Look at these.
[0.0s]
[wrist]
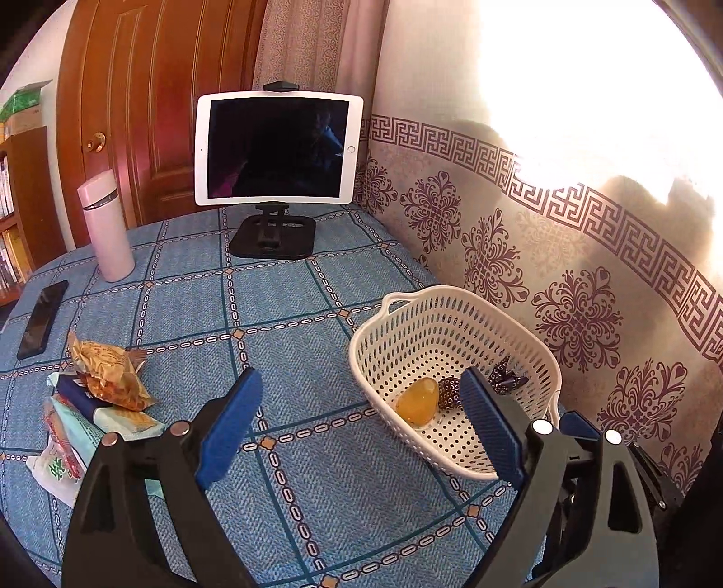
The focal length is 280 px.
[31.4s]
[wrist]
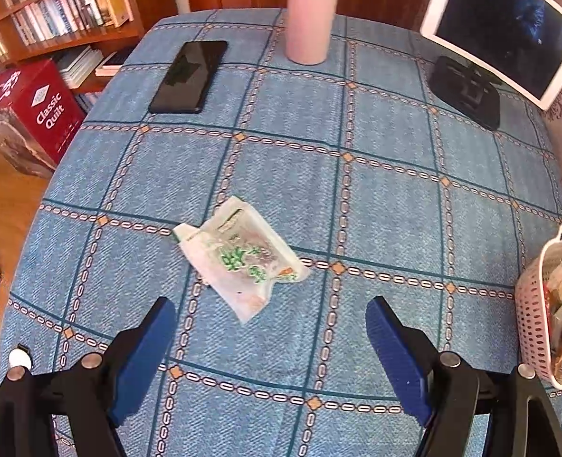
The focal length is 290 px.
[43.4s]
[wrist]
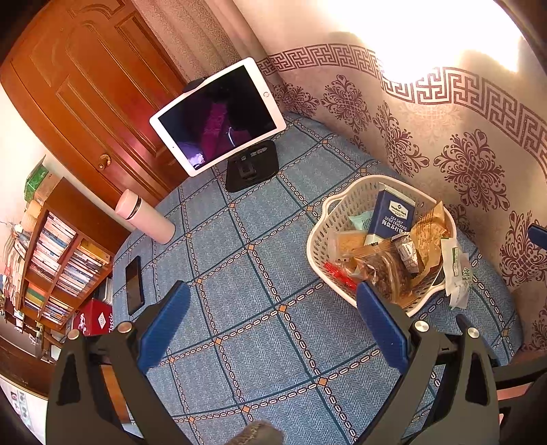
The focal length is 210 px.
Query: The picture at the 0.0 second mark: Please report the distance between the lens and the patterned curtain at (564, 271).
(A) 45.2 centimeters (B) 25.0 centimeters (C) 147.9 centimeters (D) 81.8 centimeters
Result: B
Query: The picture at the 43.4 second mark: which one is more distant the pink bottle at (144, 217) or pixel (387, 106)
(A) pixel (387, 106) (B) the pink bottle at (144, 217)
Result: B
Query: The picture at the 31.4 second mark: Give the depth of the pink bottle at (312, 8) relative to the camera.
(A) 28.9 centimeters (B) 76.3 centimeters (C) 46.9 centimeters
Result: A
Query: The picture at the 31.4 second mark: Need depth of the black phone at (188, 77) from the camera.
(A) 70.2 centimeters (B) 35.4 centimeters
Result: B
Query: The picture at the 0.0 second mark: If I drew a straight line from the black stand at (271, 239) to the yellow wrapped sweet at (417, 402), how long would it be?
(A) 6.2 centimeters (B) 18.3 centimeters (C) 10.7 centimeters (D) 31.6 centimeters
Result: D
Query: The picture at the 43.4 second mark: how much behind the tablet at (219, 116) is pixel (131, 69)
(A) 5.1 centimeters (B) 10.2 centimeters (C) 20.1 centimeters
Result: C
